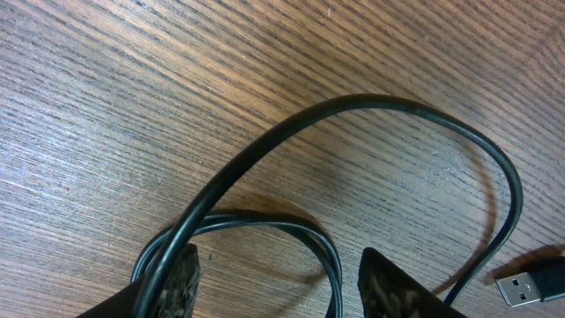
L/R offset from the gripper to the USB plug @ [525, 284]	Right: 4.3 inches
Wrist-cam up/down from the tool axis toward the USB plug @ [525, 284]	Down
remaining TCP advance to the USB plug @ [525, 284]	0.8 inches
